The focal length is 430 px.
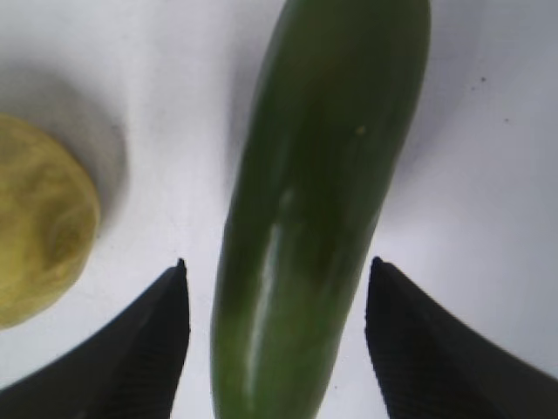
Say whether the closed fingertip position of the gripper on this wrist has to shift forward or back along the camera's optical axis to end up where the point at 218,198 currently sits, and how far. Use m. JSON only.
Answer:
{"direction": "forward", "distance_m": 0.043}

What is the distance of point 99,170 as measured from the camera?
0.551ft

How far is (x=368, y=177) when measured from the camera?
0.117 meters

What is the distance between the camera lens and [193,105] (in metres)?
0.152

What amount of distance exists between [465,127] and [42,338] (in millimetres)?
208

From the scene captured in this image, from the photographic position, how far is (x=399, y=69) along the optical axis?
0.109 m

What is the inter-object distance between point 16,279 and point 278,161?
82mm

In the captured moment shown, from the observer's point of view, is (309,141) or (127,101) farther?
(127,101)

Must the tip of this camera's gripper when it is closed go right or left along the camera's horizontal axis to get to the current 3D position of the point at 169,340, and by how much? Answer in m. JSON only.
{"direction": "left", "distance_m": 0.024}

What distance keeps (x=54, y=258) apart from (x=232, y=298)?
0.053 m

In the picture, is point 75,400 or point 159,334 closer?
point 75,400

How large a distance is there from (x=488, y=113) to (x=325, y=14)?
66mm

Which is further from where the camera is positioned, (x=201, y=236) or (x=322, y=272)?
(x=201, y=236)

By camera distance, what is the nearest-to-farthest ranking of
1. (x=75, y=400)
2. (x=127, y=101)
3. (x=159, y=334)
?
(x=75, y=400)
(x=159, y=334)
(x=127, y=101)

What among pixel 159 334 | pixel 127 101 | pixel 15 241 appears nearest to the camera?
pixel 159 334

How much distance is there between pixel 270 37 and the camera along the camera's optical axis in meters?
0.138

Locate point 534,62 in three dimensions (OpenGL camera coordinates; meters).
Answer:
(0.076, 0.039, -0.130)

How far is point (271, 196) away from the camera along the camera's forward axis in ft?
0.384

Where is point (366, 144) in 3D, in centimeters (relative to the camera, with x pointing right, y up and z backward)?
(2.2, 1.3, -11.2)

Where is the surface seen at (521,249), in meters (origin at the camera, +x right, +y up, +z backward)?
(0.085, -0.020, -0.152)

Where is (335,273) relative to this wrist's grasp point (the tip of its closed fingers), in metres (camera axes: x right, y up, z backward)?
(0.017, 0.002, -0.003)

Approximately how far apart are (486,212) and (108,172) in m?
0.140

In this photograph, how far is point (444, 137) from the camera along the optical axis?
0.142 meters

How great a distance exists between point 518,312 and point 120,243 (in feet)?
0.519

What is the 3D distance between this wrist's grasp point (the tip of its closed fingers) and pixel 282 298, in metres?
0.005

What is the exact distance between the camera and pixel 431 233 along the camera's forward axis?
6.12 inches

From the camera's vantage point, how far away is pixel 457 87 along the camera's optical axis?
0.446 ft
